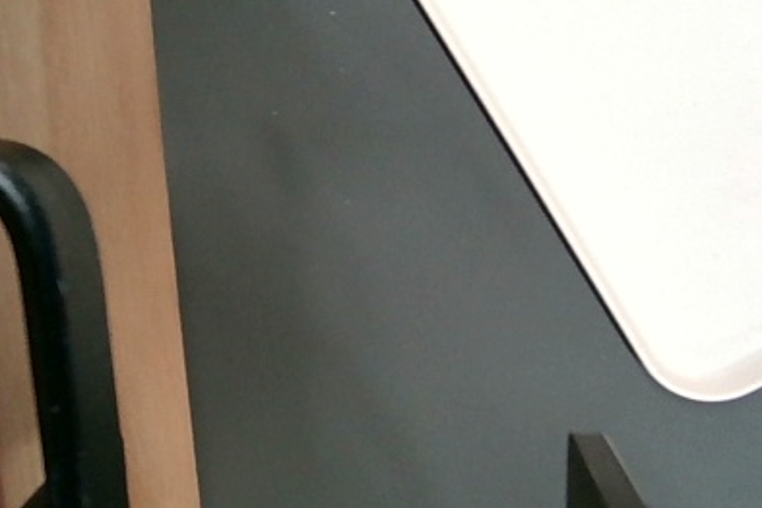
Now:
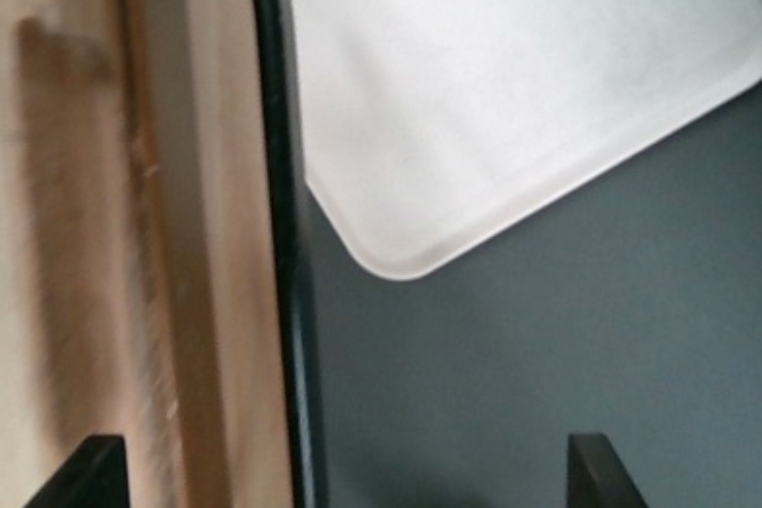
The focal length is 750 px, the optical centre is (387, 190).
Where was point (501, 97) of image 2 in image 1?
out of view
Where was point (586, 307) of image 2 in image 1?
out of view
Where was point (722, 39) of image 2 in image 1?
out of view
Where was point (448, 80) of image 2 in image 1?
out of view
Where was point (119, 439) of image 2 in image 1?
on the gripper
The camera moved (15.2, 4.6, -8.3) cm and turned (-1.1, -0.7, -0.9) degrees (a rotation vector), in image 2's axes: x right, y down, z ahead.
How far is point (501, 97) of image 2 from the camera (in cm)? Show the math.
Match in image 1: out of view, so can't triangulate
Estimated depth ≈ 42.3 cm
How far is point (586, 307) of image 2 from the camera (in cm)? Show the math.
Match in image 1: out of view, so can't triangulate
Estimated depth ≈ 43.5 cm
